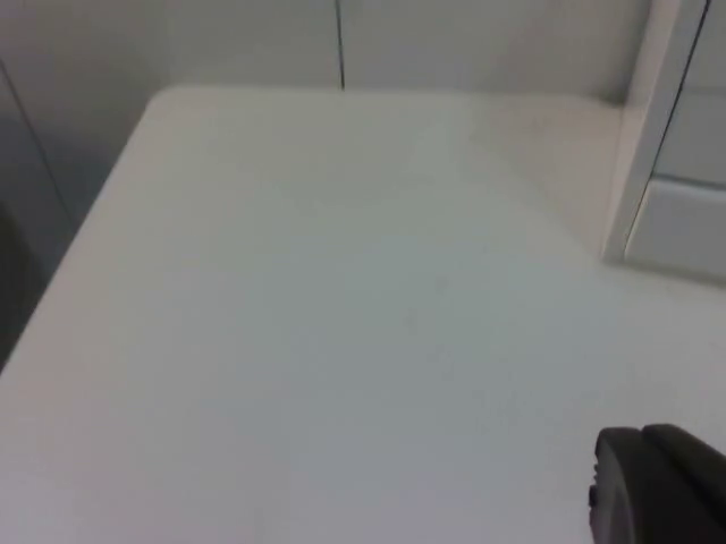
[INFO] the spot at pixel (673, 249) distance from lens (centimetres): 55.6
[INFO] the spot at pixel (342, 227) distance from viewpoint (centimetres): 62.7
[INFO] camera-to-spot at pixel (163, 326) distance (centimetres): 54.6
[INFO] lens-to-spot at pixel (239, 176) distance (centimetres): 68.3
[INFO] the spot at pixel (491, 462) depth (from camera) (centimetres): 45.7
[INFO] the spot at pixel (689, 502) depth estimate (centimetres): 9.1
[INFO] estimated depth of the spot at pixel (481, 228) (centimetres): 62.2
